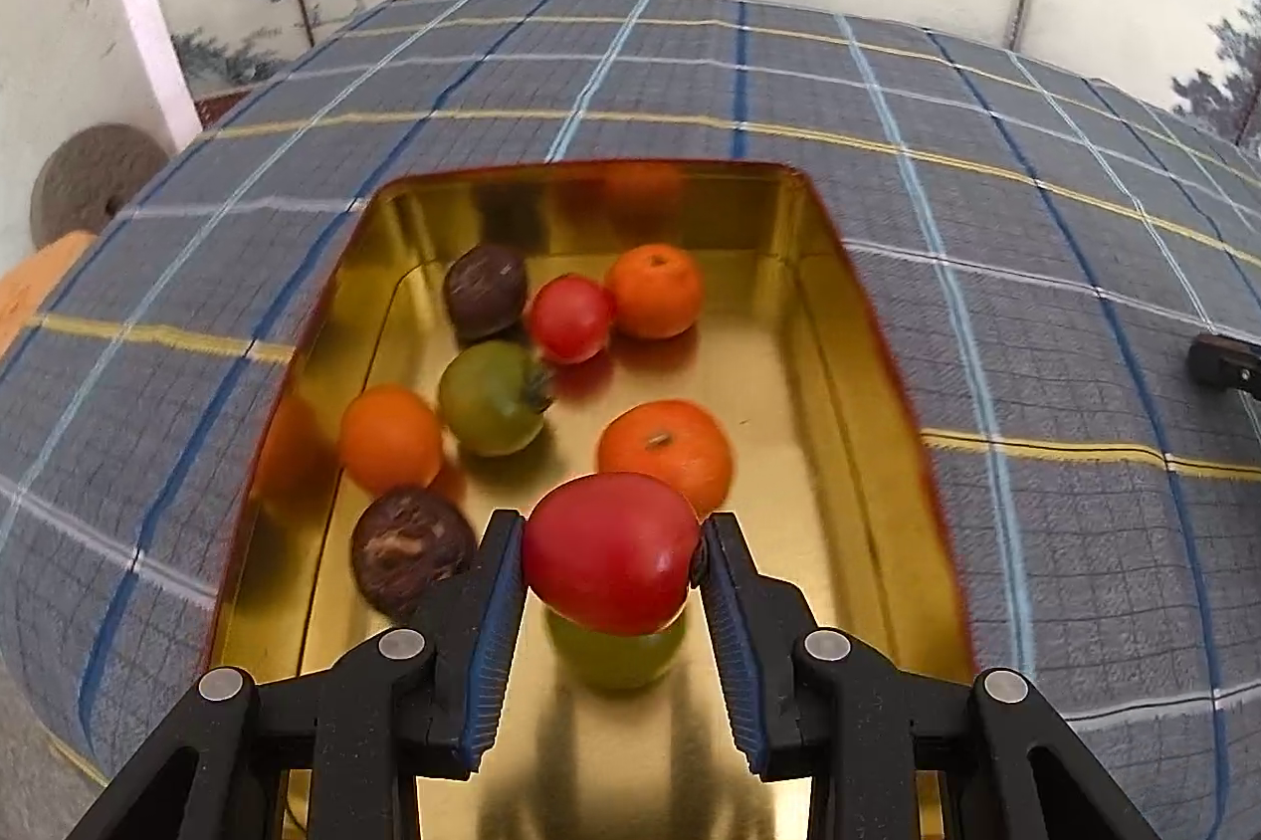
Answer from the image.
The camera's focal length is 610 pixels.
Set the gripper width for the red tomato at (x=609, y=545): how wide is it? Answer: 3.0cm
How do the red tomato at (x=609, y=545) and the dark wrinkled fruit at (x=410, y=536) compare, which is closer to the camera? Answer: the red tomato
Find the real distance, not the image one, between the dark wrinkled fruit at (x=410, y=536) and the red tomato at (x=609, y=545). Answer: 8.0cm
